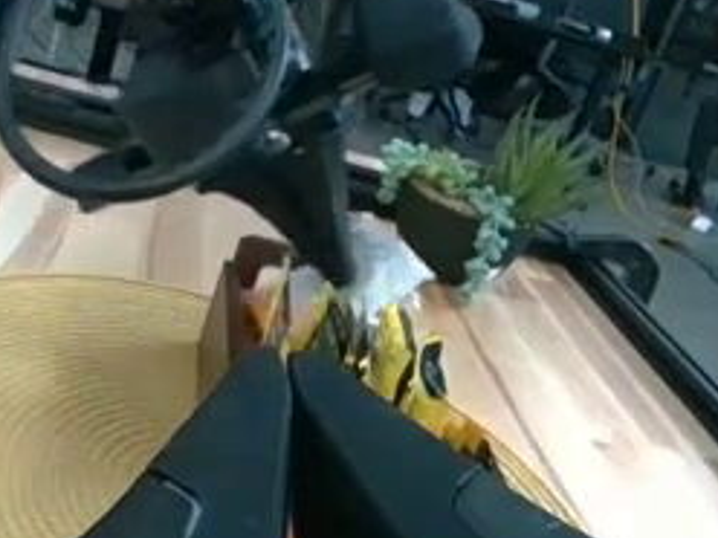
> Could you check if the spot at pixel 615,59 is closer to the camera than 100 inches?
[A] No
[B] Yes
[A] No
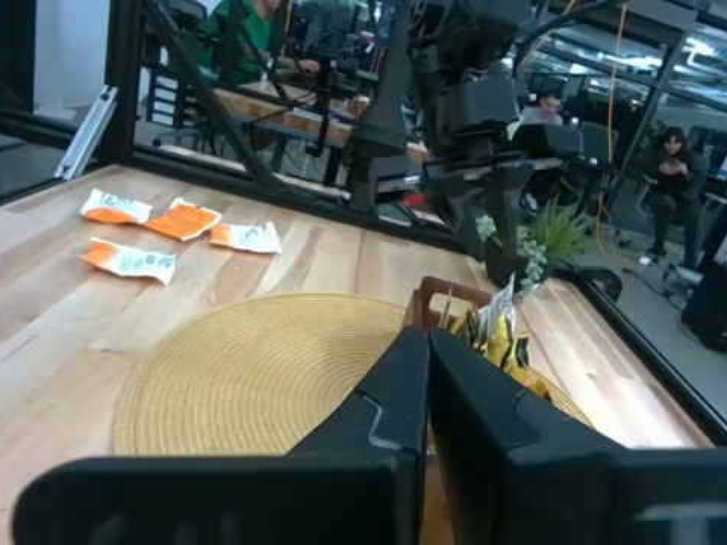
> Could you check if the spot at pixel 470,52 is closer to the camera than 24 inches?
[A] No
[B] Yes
[B] Yes
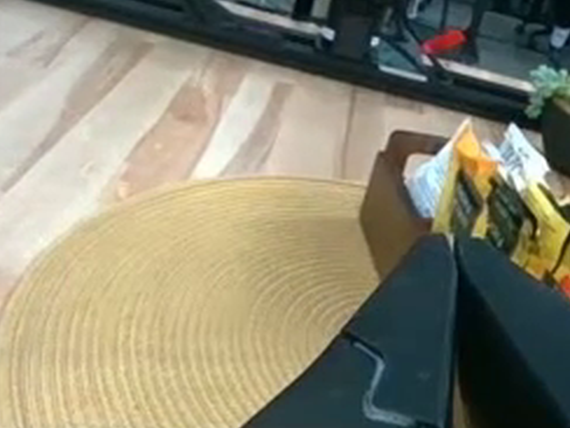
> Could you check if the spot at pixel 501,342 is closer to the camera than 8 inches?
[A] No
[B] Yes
[B] Yes
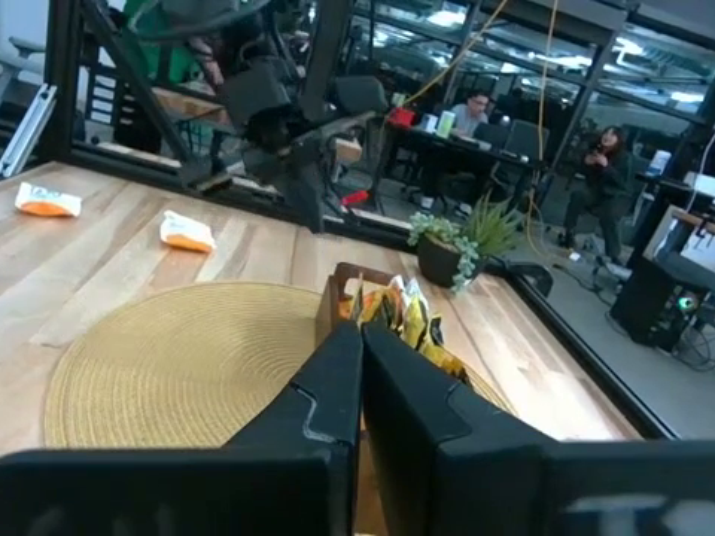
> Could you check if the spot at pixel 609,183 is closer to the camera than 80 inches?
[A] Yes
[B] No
[B] No
